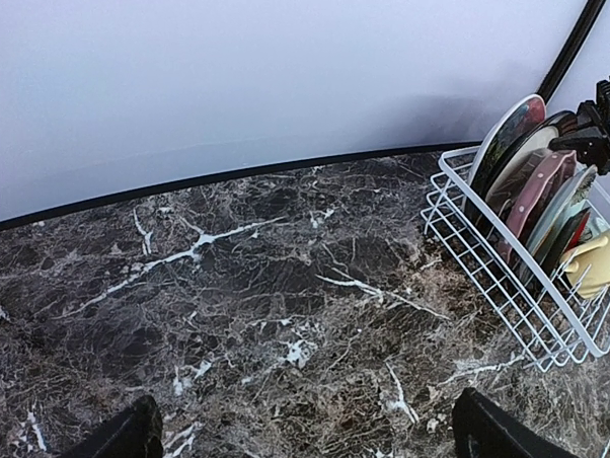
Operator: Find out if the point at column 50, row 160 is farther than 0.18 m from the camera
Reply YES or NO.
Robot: YES
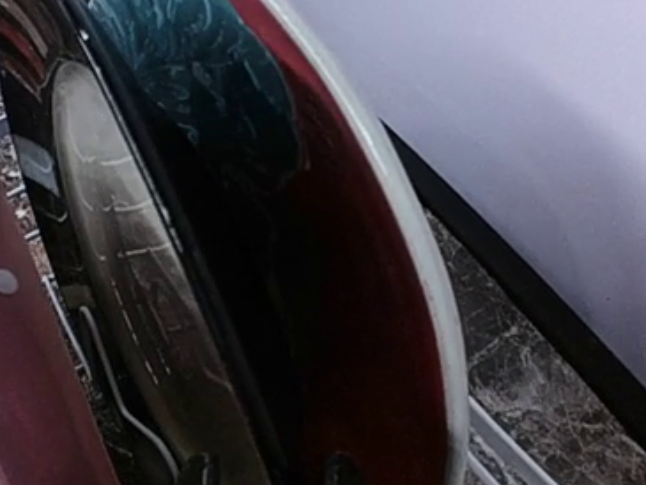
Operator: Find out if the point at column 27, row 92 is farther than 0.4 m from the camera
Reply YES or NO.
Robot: NO
